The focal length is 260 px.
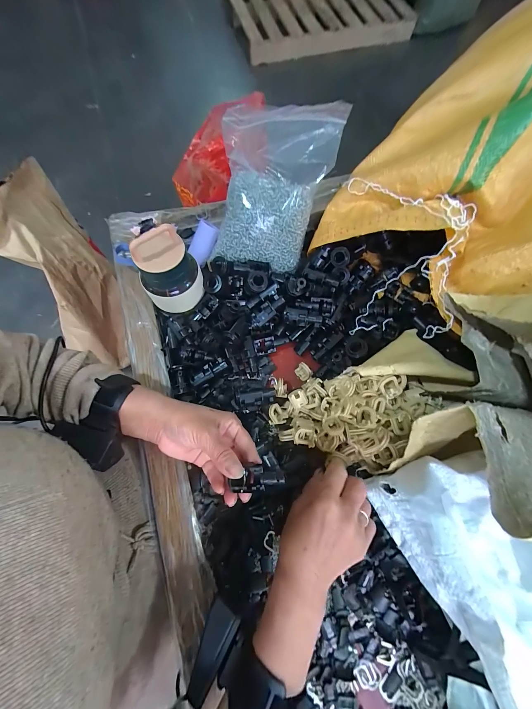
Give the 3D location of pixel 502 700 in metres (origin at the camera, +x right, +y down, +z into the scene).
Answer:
(0.186, 0.272, 0.200)

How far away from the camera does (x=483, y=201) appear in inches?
11.31

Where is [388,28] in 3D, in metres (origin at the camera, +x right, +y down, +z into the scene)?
(0.763, -2.034, 1.591)

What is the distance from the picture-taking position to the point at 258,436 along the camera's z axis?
1.064ft

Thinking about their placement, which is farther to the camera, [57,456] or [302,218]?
[302,218]

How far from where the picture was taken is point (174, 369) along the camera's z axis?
1.103 feet

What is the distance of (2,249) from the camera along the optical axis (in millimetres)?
562

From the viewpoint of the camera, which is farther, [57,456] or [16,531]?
[57,456]

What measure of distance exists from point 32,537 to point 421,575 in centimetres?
32.5

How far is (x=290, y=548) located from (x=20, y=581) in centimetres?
19.0

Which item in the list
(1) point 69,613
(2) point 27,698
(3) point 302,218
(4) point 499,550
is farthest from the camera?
(3) point 302,218

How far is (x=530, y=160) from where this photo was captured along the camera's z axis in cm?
26.6

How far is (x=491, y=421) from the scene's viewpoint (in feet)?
0.743

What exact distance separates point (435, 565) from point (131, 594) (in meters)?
0.292

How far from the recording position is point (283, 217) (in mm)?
335

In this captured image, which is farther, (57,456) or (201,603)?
(201,603)

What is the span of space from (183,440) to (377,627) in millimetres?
288

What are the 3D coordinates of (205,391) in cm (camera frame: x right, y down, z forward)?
(-8.1, 4.9, 34.6)

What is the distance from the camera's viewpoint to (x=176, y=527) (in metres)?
0.293

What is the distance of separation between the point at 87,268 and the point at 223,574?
0.777 metres

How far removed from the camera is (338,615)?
27.1 cm

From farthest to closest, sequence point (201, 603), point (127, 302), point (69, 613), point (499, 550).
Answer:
point (127, 302) > point (201, 603) > point (499, 550) > point (69, 613)

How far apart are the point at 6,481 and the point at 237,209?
0.347 meters
